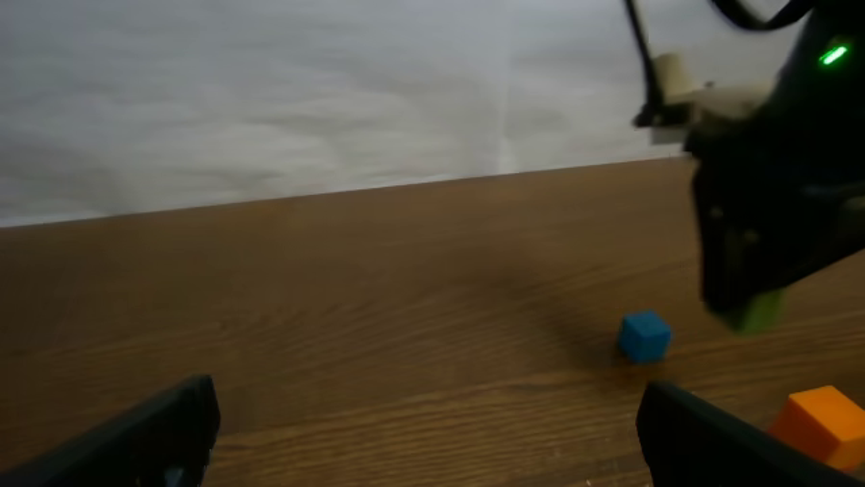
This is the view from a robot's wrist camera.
### Would you say the orange cube seen at (818, 425) is left or right of the gripper?
Right

### Would you say the small blue cube seen at (646, 333) is left or right of the gripper?
Right

### Looking at this photo, what's the depth of the small blue cube seen at (646, 333)? Measure in centimeters.
~32.6 centimeters

### Looking down the gripper's axis, how far ahead of the tips is the orange cube seen at (818, 425)? Measure in centimeters.
~9.6 centimeters

### How far vertically does the orange cube seen at (818, 425) sit from the gripper's forward line, in the gripper's own frame? Measure in centimeters.
Down 10.3 centimeters

